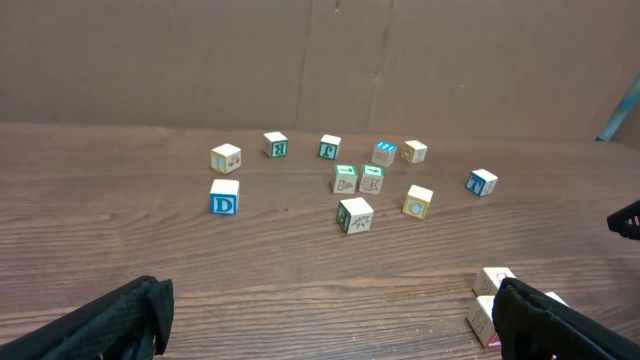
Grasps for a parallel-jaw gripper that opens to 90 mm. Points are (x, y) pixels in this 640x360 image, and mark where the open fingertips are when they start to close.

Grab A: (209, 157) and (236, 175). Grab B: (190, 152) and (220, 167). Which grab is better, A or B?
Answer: A

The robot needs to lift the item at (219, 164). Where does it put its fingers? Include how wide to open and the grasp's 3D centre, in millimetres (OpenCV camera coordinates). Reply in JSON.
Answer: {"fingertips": [[203, 164], [247, 164]], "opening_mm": 60, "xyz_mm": [-137, -24, 469]}

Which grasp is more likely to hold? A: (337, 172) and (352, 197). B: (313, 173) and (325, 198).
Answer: A

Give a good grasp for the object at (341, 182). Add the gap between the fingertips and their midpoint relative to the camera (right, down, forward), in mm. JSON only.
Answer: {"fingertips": [[332, 175], [345, 193]], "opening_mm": 49, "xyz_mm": [26, 5, 465]}

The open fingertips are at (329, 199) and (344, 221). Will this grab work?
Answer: No

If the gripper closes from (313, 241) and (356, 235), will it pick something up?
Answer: No

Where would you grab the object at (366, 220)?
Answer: [[323, 224], [380, 218]]

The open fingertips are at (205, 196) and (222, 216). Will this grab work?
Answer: Yes

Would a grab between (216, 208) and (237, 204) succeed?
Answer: No

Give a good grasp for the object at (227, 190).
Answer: [[203, 201], [247, 204]]

